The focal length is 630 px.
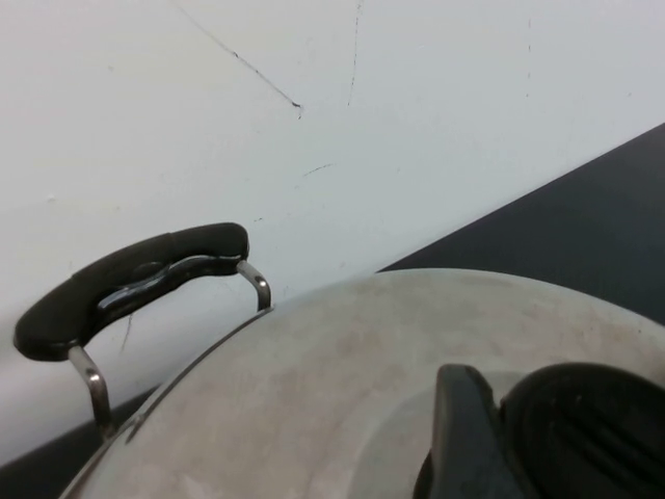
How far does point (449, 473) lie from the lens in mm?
77

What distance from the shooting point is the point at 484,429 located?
0.285 feet

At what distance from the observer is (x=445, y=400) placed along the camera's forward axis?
3.89 inches

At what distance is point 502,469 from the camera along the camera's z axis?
7.8 cm

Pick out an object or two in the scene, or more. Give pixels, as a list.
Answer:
- knob [587,438]
